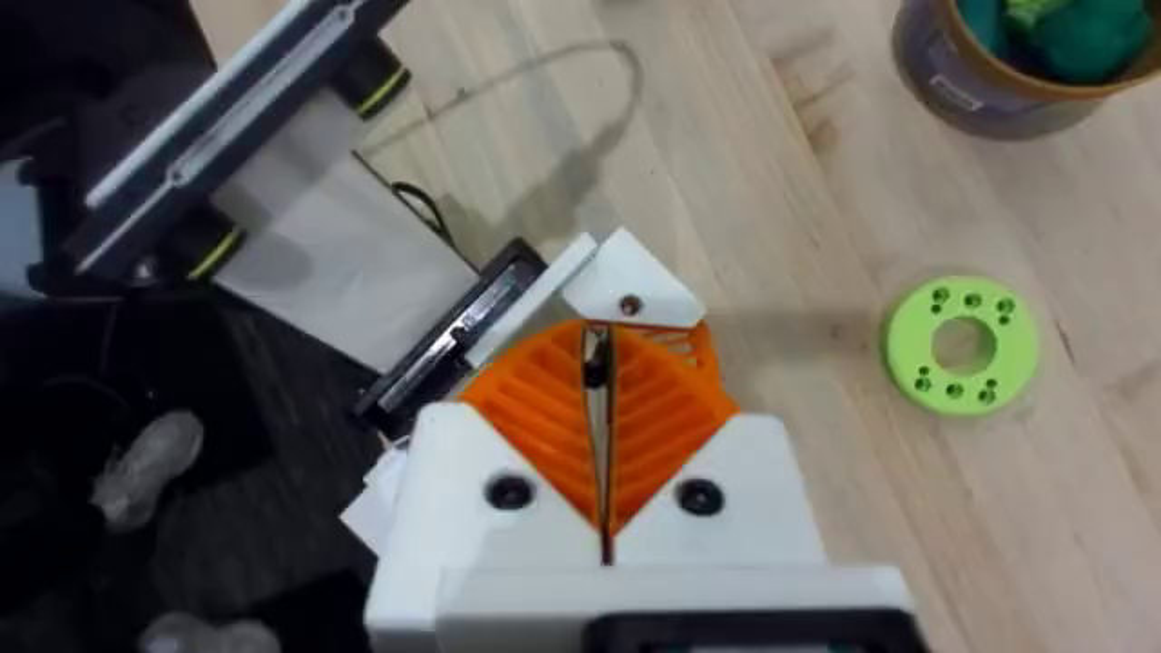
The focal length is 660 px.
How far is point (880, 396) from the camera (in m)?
0.436
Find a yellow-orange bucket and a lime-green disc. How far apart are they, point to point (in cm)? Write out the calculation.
Yellow-orange bucket: at (1016, 82), depth ≈ 33.7 cm
Lime-green disc: at (962, 345), depth ≈ 42.7 cm
Difference in the image plane ≈ 14.0 cm
Depth difference = 42.7 - 33.7 = 9.0 cm
Distance = √(difference in the image plane² + depth difference²) = √(14.0² + 9.0²) = 16.6 cm
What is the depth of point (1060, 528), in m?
0.425
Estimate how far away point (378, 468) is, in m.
0.284
